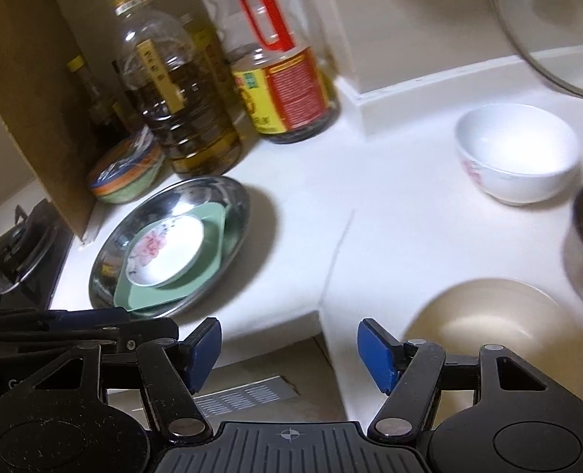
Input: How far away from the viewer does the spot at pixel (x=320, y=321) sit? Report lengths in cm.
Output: 29.0 cm.
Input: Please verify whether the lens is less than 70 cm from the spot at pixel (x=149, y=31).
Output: yes
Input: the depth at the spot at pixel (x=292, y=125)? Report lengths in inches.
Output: Close to 18.0 in.
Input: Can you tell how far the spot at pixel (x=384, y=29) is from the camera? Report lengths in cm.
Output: Depth: 34.3 cm.
